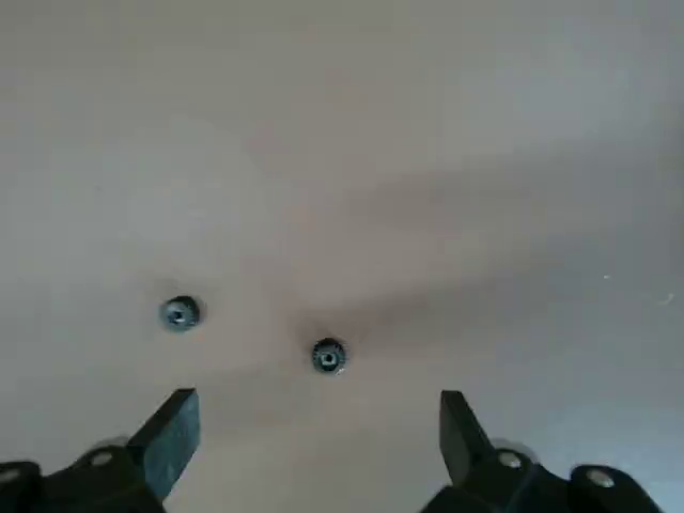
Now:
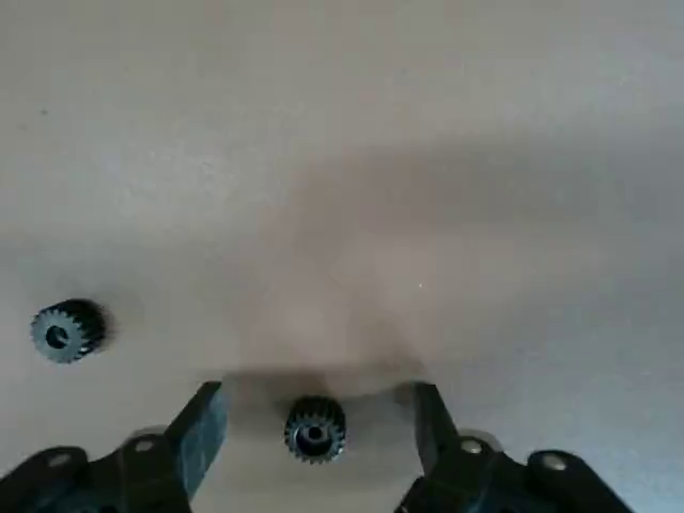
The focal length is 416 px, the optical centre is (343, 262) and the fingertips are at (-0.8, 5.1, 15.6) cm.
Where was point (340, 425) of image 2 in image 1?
[343, 351]
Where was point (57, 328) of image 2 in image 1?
[175, 312]
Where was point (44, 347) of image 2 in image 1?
[168, 323]
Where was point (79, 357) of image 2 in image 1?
[189, 328]
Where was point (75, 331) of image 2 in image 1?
[186, 313]
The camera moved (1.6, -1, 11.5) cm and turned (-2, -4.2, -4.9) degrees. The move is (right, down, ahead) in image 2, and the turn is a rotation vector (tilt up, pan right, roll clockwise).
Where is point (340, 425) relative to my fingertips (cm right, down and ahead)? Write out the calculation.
Same point in image 1: (343, 351)
Lens distortion: small
Without the rotation = (343, 351) rotated by (2, 4.2, 4.9) degrees = (366, 337)
Parallax in y = 337 − 425 = -88 px
Pixels from centre = 337 − 262 = 75 px
Depth = (focal length × move down − pixels from centre × move ahead) ÷ parallax = (416 × (-1) − 75 × 11.5) ÷ (-88) = (-416 − 862.5) ÷ (-88) = -1278.5 ÷ (-88) = 14.5 cm
Right of the camera = (x − centre x) × depth ÷ focal length = (340 − 343) × 14.5 ÷ 416 = -0.1 cm
Down from the camera = (y − centre y) × depth ÷ focal length = (425 − 262) × 14.5 ÷ 416 = 5.7 cm
Offset = (right, down, depth) − fingertips = (-0.1, 5.7, 14.5) − (-0.8, 5.1, 15.6) = (0.7, 0.6, -1.1) cm
If I closed now, would that point be between the fingertips? yes
